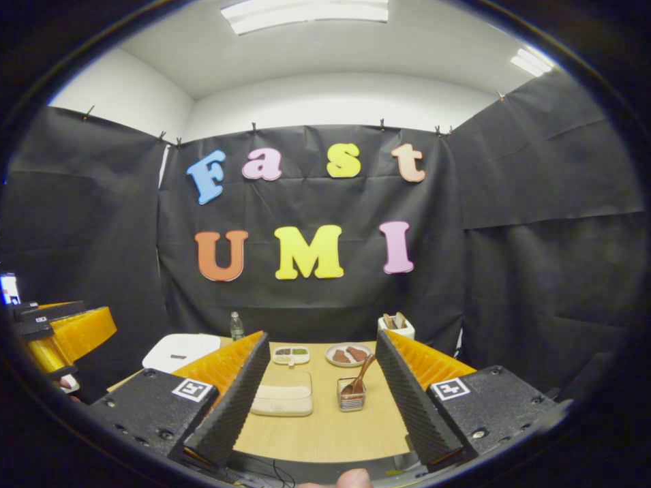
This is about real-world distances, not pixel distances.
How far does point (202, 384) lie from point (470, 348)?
1392 mm

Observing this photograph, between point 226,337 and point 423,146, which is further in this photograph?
point 423,146

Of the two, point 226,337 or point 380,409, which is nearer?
point 380,409

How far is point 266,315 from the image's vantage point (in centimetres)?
107.8

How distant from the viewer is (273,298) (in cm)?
109.8

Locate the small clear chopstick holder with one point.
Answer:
[351, 400]

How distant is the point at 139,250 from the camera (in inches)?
34.39

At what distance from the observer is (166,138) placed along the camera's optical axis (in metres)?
1.018

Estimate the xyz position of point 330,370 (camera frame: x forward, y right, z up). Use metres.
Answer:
(0.719, 0.025, -0.557)

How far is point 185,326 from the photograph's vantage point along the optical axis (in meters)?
1.024

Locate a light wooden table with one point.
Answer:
[326, 429]

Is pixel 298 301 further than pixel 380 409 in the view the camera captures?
Yes

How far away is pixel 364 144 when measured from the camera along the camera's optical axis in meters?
1.250

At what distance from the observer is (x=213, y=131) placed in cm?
130.1

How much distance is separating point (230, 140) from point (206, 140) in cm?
17.2

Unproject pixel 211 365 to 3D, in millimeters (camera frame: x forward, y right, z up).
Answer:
(84, -58, -71)

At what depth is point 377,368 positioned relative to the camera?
2.313 feet

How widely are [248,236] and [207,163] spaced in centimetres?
60.6

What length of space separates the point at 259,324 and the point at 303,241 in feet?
1.861
